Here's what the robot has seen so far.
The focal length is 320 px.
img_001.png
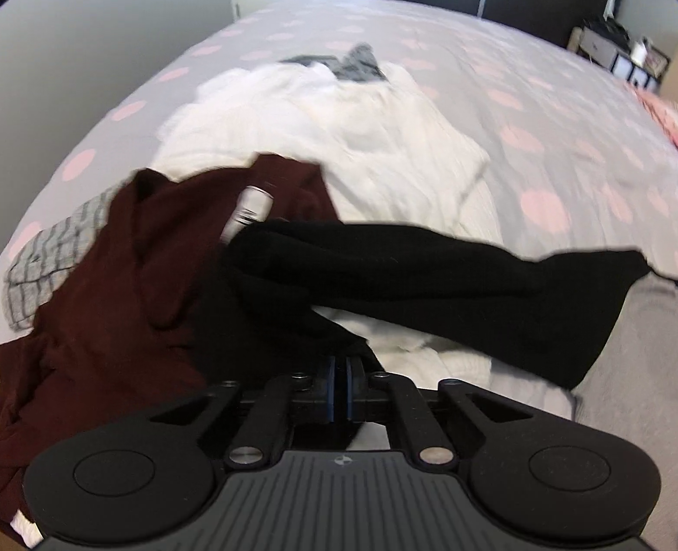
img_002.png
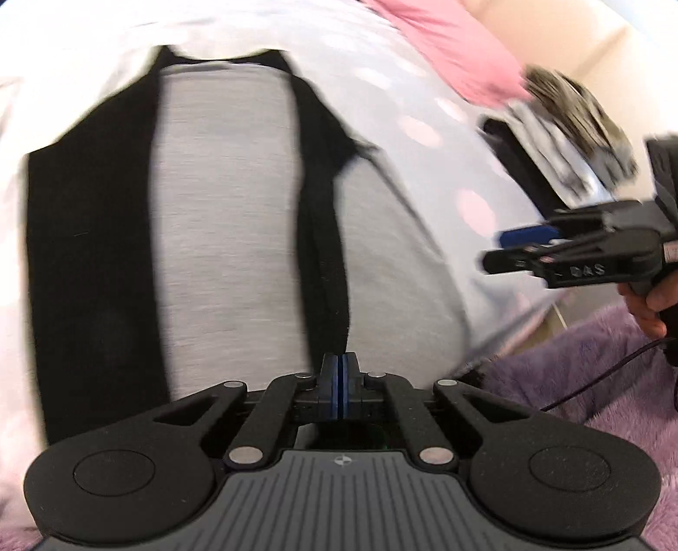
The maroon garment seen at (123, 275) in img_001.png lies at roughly 177 mm from the camera.
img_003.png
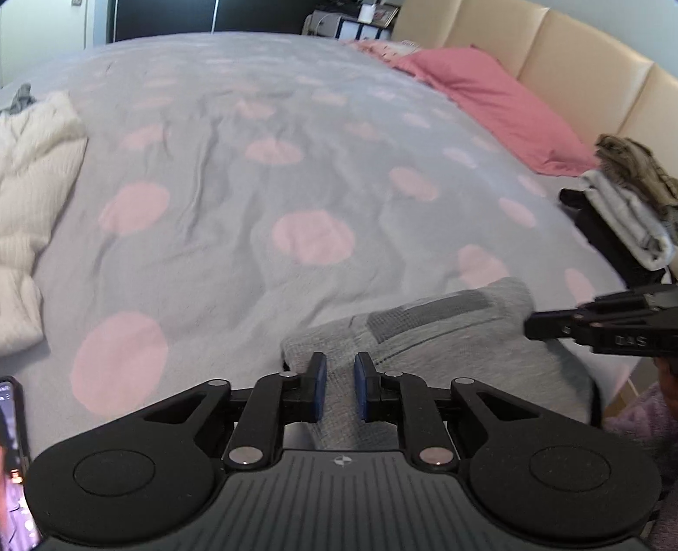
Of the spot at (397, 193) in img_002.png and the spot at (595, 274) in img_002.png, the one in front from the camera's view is the spot at (595, 274) in img_002.png.
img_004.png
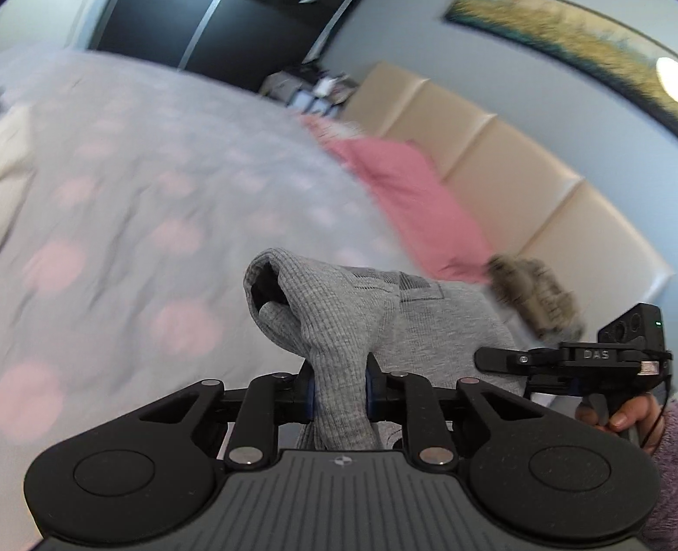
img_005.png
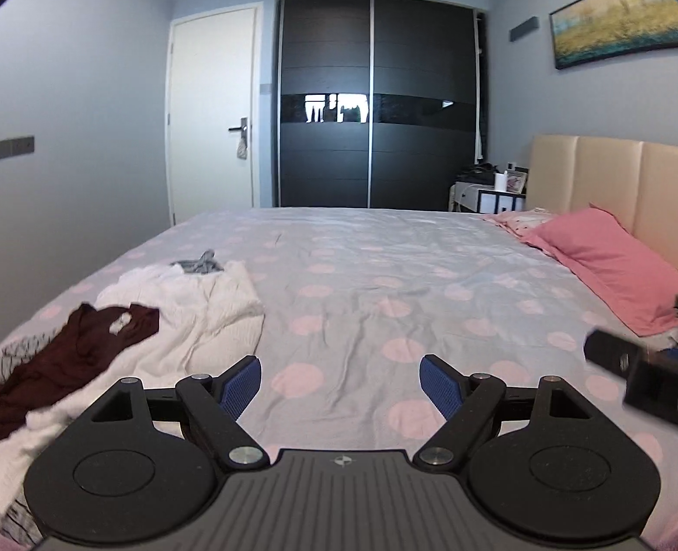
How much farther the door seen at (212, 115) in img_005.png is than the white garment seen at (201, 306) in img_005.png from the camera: 1773 mm.
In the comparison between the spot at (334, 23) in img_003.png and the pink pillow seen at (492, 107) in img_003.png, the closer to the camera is the pink pillow seen at (492, 107) in img_003.png.
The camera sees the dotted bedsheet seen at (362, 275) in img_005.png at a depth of 822 mm.
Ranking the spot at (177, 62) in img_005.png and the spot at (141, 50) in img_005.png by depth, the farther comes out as the spot at (177, 62) in img_005.png.
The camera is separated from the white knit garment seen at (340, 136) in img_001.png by 258 mm.
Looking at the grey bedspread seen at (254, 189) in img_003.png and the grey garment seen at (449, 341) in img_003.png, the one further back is the grey bedspread.
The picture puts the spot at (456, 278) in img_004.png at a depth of 889 mm.
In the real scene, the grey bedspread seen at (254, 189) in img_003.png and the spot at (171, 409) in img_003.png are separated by 267 mm, point to point.
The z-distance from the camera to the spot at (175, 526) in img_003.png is 36 mm.
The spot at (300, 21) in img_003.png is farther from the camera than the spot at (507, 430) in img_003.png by 1804 mm.
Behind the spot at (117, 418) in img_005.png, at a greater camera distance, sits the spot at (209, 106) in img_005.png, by 2190 mm.
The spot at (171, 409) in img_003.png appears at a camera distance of 73 mm.
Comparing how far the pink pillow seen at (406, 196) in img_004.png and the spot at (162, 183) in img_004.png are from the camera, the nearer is the spot at (162, 183) in img_004.png.
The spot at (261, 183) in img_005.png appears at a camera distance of 2521 mm.
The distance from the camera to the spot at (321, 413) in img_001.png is 92 mm.
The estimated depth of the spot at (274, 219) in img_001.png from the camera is 195 mm.
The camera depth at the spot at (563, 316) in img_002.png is 1044 mm.
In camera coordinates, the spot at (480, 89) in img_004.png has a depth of 1251 mm.
